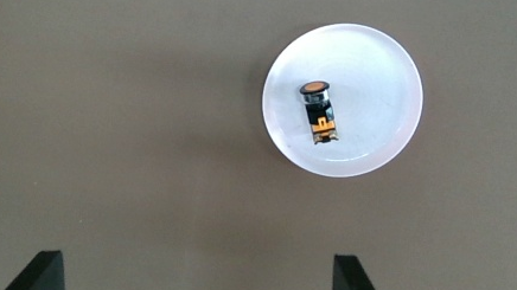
Forward gap along the gripper's axis between gripper tips and the white plate @ [370, 73] (millimetres)? No need to be exact. Number only.

383

Which direction, left or right, aligns the end effector with the white plate @ [370, 73]?

right

How far above or below the gripper's pointing line is the white plate @ [370, 73] in the wrist camera image (millimetres)? No need to be exact.

45 up

